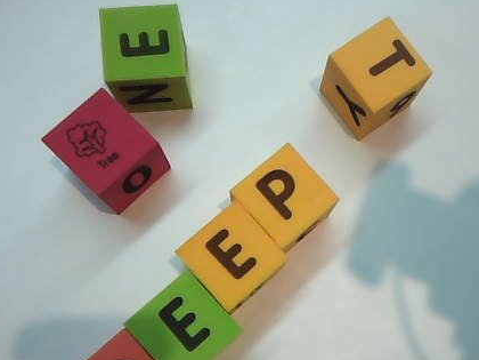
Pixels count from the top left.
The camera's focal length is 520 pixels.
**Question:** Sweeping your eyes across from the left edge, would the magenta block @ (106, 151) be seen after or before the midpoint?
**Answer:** Before

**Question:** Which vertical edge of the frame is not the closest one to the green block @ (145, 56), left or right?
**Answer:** Right

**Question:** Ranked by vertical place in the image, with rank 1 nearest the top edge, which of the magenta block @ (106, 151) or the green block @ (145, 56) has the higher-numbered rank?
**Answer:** The magenta block

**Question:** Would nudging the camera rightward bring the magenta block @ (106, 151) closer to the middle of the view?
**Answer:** No

